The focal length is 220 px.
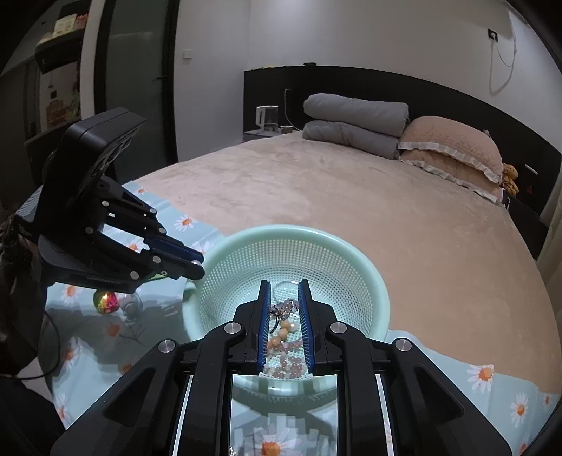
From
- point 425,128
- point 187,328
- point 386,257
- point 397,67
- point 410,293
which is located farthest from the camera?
point 397,67

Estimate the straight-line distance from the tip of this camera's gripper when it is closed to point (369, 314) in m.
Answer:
0.13

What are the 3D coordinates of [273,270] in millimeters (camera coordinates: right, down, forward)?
(-10, 54, 306)

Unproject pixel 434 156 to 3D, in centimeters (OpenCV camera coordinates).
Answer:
(83.9, -41.6, 90.5)

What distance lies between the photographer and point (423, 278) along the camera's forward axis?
31.0 cm

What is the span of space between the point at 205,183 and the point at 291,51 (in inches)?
68.63

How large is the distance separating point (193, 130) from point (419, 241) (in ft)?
6.50

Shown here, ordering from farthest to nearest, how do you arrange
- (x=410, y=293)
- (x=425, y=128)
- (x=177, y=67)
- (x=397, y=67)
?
(x=177, y=67) → (x=397, y=67) → (x=425, y=128) → (x=410, y=293)

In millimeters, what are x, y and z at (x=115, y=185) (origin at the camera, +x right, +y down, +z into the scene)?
(-166, -48, 168)

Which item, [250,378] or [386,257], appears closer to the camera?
[250,378]

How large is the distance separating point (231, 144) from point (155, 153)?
867 mm

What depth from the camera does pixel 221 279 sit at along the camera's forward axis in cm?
25.4

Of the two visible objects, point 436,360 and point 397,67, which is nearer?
point 436,360

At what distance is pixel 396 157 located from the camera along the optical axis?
104.7 cm

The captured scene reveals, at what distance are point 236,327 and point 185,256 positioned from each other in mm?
133

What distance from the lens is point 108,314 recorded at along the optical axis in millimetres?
227

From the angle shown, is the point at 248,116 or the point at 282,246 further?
the point at 248,116

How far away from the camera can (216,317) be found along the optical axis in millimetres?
232

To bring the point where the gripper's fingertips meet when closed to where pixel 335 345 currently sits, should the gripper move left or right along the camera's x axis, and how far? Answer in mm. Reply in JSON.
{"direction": "right", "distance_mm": 19}

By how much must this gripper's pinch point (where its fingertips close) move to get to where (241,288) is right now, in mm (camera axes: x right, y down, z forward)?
(-54, 39, 156)

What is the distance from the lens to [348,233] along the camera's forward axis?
412 mm

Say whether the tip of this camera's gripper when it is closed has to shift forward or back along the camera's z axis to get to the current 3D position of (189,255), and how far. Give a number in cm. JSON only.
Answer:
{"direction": "forward", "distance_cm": 6.0}

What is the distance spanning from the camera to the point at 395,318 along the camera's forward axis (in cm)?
24.9

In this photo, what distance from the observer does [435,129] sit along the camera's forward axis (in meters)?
0.86

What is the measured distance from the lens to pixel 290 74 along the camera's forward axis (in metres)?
1.54

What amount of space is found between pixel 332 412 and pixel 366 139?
1.23 metres

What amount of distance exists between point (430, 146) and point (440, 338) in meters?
1.08
